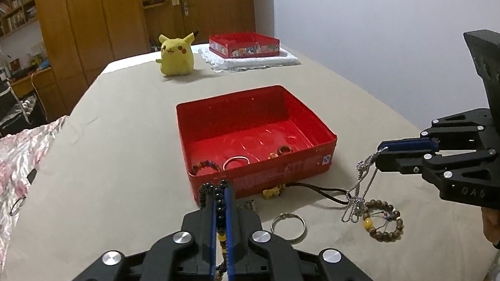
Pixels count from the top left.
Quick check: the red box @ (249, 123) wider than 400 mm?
No.
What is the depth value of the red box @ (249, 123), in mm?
512 mm.
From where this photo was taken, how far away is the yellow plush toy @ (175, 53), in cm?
74.7 cm.
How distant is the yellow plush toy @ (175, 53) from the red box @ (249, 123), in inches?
16.3 in.
